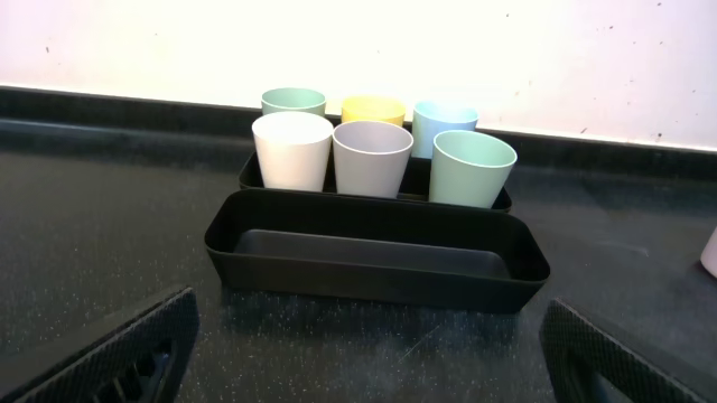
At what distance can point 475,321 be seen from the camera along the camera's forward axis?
0.27 meters

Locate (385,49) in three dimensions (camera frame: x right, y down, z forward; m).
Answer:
(0.043, -0.183, 0.434)

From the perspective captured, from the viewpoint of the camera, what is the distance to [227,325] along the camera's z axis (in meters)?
0.26

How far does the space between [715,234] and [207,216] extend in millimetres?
508

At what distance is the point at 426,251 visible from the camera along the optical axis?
336 mm

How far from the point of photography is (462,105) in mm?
443

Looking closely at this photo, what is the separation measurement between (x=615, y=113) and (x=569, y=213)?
161 millimetres

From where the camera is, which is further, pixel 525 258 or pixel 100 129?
pixel 100 129

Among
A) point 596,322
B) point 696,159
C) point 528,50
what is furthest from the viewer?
point 696,159

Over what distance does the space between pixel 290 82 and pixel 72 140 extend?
301 mm

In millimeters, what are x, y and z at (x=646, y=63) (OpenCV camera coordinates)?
(354, -166, 429)

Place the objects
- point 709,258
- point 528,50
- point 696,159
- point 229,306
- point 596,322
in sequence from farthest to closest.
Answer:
point 696,159 > point 528,50 > point 709,258 > point 229,306 > point 596,322

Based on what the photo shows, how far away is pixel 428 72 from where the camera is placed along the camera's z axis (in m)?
0.45

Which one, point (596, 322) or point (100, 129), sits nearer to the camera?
point (596, 322)

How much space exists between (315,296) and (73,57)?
45.9cm

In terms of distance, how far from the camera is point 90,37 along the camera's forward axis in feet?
1.49

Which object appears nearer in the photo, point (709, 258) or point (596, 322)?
point (596, 322)

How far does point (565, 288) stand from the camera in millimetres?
311

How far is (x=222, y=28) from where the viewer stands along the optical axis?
436 mm

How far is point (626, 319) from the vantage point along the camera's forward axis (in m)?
0.29

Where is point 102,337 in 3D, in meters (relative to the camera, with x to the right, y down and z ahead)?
(-0.048, 0.026, 0.070)

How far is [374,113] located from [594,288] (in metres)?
0.28

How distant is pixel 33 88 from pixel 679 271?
78.6 centimetres
